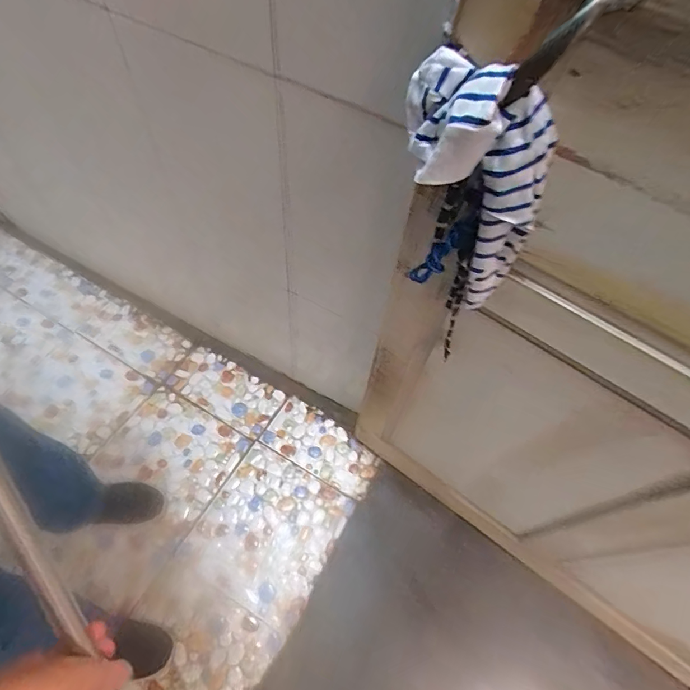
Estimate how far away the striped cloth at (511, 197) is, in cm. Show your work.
Endpoints: (436, 49), (486, 300)
True span ≈ 21.3 cm
Span in pixels = √((486 − 436)² + (300 − 49)²) = 256 px
Focal length ≈ 440 px
Depth = focal length × true span ÷ span in pixels = 440 × 21.3 ÷ 256 = 36.6 cm
